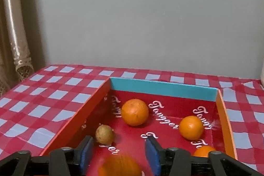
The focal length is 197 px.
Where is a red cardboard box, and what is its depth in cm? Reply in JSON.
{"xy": [163, 88], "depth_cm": 27.7}
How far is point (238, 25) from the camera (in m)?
0.389
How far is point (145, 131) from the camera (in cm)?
26.5
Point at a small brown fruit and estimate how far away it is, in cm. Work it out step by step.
Location: (104, 134)
Edge pixels: (95, 133), (115, 137)
Apparent size = sqrt((115 - 95)^2 + (137 - 133)^2) = 20 px
Actual size: about 2.5 cm
Depth = focal length * actual size / apparent size = 197 * 2.5 / 20 = 24.6 cm
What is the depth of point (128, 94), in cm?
29.6
